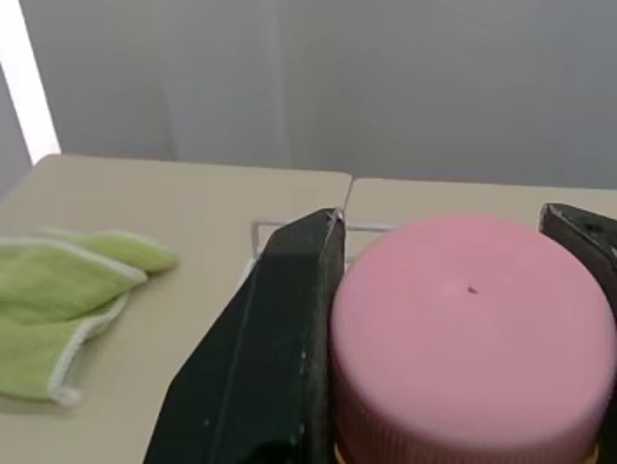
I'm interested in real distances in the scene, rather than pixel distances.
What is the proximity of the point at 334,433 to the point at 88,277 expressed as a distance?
1.800ft

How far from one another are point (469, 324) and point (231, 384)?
0.03 meters

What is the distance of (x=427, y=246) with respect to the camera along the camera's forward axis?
0.264 ft

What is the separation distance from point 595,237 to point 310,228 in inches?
1.37

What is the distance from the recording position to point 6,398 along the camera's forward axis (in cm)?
58.2

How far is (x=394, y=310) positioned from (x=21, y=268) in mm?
568

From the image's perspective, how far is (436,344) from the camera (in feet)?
0.23

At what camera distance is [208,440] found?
0.201ft

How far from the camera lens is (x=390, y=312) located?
2.88 inches

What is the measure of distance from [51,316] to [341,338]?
54.7cm

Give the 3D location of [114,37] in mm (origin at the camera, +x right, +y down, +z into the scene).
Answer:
(-243, -244, 874)

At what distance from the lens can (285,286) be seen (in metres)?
0.07

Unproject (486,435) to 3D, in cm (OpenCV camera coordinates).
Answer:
(1.6, 1.9, 6.4)

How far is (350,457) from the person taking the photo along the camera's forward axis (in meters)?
0.07

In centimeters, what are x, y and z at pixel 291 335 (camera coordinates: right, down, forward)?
(-0.1, 1.0, 6.7)

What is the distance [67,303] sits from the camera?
582 millimetres

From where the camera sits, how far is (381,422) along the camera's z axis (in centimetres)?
6.7
